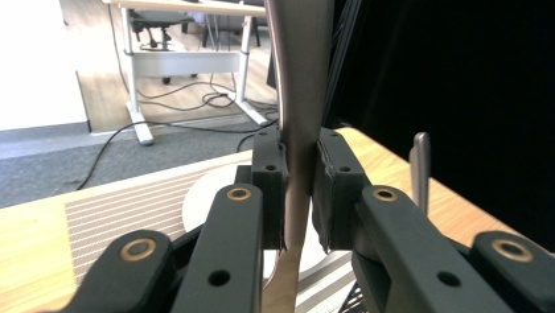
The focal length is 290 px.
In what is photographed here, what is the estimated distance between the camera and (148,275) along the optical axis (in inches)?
2.04

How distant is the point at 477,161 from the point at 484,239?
1.25 metres

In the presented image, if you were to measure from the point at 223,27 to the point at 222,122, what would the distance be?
4.352ft

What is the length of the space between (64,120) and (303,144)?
6.002ft

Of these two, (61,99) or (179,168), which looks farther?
(61,99)

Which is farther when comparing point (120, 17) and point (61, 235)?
point (120, 17)

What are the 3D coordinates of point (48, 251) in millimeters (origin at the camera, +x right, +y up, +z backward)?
(-266, -111, -331)

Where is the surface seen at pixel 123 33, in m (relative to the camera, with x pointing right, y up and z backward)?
(-0.844, 0.674, -1.560)

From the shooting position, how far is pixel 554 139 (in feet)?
2.92

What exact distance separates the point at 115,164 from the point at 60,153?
0.28 meters

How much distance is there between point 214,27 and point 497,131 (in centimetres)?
251.1

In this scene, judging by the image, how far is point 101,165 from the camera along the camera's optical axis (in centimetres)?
139.3

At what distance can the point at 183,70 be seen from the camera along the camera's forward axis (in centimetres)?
189.4

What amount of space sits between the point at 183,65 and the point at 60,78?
68.0cm

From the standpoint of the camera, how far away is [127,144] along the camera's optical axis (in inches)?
61.83

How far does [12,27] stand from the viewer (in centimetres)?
139.9

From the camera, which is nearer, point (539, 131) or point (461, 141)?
point (539, 131)

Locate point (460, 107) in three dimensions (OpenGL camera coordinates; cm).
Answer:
(71.5, 19.1, -111.2)

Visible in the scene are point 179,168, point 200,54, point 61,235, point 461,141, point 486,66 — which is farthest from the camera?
point 200,54

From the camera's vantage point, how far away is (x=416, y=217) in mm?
66

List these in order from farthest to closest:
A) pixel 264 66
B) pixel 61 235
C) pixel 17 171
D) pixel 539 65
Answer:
pixel 264 66
pixel 17 171
pixel 539 65
pixel 61 235

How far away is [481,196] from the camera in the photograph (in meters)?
1.08

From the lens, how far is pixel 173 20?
2193 millimetres
